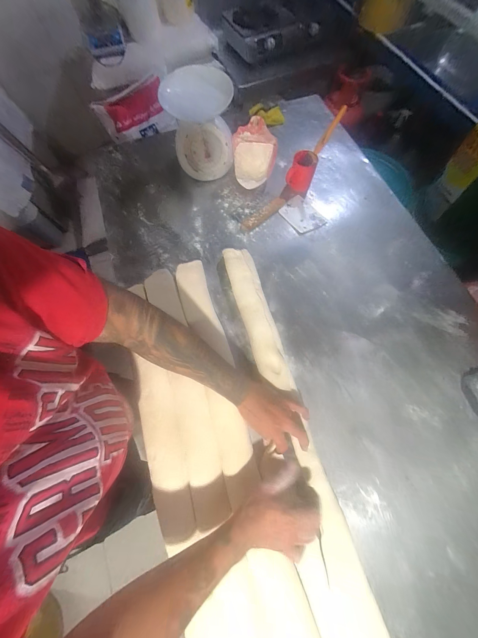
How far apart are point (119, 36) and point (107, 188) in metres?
1.123

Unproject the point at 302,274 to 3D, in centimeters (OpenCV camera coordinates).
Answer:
(17.4, -12.2, 64.9)

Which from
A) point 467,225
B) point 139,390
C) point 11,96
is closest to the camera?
point 139,390

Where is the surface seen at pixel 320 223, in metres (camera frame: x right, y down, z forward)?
(0.235, -0.276, 0.689)

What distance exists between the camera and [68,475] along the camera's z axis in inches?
9.58

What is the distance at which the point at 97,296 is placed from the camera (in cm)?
30.0

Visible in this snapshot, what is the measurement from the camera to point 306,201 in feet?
2.352

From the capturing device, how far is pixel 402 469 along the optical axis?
0.486m

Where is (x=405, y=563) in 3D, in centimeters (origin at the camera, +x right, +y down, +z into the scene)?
(30.4, 44.6, 43.5)

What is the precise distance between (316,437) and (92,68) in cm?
193.5

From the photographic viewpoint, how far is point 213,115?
26.94 inches

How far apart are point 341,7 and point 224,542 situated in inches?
106.41

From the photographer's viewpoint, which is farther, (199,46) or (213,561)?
(199,46)

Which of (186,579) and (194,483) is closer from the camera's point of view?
(186,579)

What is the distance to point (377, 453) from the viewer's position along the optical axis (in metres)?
0.499

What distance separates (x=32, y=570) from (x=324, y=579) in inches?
18.92

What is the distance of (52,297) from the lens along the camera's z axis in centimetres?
26.1

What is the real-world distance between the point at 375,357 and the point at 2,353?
0.649 meters

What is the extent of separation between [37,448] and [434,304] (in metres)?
0.802

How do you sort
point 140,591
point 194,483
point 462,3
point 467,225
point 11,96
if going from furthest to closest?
point 11,96, point 462,3, point 467,225, point 194,483, point 140,591

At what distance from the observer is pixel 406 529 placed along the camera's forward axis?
1.484 feet

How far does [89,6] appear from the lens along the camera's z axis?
4.025 feet

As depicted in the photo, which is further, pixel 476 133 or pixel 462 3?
pixel 462 3
